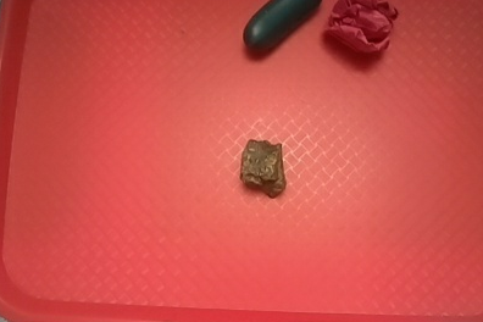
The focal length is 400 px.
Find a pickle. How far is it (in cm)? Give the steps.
Position in the image: (283, 12)
Edges: (270, 0), (296, 28)
Span in the image = √((296 − 270)² + (28 − 0)²) = 38 px
Physical span ≈ 2.8 cm
Depth = focal length × physical span ÷ span in the image = 400 × 2.8 ÷ 38 = 29.5 cm
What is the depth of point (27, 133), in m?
0.307
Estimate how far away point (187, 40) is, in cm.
31.1
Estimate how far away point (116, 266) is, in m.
0.296
